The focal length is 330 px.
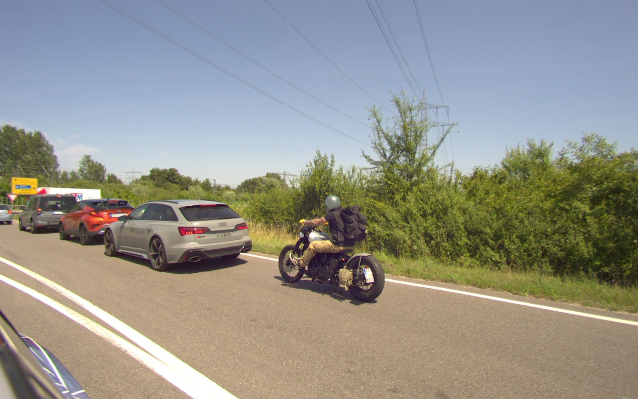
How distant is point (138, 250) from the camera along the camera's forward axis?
7716mm

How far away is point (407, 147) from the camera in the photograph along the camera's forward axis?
9796 millimetres

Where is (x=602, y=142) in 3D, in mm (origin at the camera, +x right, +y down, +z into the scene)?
(6237, -1175, 7162)

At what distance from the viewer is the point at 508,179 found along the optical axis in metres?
8.80

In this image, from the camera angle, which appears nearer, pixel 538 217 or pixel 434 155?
pixel 538 217

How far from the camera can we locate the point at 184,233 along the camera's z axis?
654 cm

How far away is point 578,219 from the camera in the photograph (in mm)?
6645

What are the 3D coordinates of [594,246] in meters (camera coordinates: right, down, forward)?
(5.11, 0.85, 6.04)

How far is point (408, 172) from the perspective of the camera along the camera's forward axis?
9.95 meters

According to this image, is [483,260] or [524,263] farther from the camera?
[483,260]

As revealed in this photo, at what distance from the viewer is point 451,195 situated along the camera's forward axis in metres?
8.45

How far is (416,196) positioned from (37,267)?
30.7 ft

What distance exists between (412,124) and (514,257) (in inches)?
175

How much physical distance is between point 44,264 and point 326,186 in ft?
44.2

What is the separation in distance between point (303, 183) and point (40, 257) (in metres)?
13.2

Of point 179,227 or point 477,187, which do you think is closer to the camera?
point 179,227

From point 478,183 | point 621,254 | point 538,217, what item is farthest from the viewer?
point 478,183

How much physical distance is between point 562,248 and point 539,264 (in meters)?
0.50

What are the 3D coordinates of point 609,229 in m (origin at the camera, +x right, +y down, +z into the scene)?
(5.69, 0.58, 6.39)

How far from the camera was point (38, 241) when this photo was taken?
42.3ft

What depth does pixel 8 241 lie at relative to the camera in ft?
42.2

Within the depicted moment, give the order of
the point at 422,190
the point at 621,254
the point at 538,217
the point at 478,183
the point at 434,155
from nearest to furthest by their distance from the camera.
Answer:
1. the point at 621,254
2. the point at 538,217
3. the point at 478,183
4. the point at 422,190
5. the point at 434,155

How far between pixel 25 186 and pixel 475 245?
136 ft
